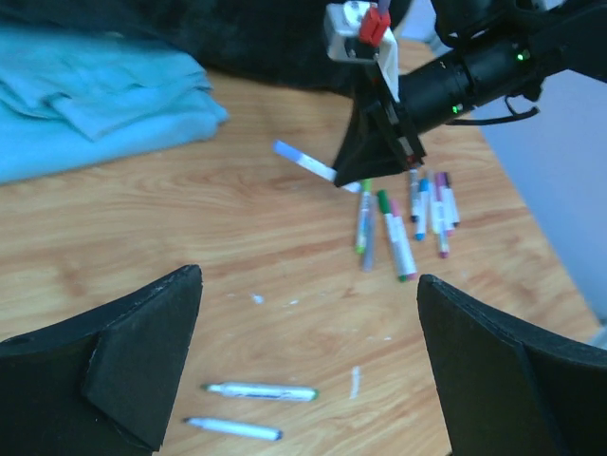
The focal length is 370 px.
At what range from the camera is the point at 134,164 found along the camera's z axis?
15.33 inches

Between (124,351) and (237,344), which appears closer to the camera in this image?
(124,351)

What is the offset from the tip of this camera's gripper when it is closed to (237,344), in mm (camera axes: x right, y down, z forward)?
(-68, 90, 207)

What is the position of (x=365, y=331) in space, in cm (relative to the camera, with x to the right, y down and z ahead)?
(6.5, 11.6, 43.1)

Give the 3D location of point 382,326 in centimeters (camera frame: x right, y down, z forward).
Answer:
(8.8, 11.4, 44.6)

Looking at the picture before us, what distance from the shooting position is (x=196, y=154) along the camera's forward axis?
43.2 cm

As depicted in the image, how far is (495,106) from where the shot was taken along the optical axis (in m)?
0.81

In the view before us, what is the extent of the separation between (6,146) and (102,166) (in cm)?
7.8

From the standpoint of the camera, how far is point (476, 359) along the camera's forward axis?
94mm

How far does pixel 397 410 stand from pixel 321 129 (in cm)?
38.8

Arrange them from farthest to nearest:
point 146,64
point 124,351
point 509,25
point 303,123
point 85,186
point 303,123 > point 146,64 > point 85,186 > point 509,25 > point 124,351

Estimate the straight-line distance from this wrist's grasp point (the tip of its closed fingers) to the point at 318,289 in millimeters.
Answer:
282

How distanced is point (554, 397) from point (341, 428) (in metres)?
0.35

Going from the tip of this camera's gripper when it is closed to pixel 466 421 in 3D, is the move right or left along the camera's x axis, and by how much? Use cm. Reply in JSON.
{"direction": "right", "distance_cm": 4.4}

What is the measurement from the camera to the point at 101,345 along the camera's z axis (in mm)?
80

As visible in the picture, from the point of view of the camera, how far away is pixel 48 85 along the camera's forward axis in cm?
33.7

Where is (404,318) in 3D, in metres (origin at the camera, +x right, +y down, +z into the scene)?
(0.120, 0.110, 0.466)

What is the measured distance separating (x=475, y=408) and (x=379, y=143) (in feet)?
0.95

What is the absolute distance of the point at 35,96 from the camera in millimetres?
326

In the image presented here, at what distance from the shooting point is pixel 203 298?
36.1cm

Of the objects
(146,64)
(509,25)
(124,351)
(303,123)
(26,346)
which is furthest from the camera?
(303,123)

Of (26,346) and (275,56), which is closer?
(26,346)

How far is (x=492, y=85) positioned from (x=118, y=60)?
0.38m

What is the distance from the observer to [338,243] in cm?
47.1

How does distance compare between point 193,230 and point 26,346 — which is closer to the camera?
point 26,346

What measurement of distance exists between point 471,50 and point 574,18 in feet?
0.24

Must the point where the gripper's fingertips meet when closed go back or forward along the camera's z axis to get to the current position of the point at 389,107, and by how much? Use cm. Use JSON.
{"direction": "forward", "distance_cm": 15.9}
